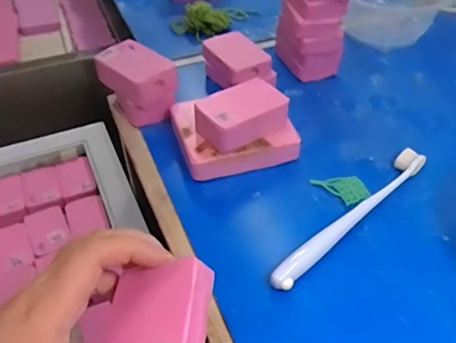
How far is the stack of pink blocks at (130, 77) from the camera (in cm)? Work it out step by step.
Edges: (112, 45), (164, 118)
Physical span across the line of sight ≈ 8.6 cm
Span in pixels = √((164 - 112)² + (118 - 45)²) = 90 px
Focal length ≈ 480 px
Depth = focal length × physical span / span in pixels = 480 × 8.6 / 90 = 45.9 cm
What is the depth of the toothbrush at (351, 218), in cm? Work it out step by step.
Edges: (273, 287), (418, 154)
Physical span across the line of sight ≈ 14.9 cm
Span in pixels = √((418 - 273)² + (287 - 154)²) = 197 px
Depth = focal length × physical span / span in pixels = 480 × 14.9 / 197 = 36.3 cm
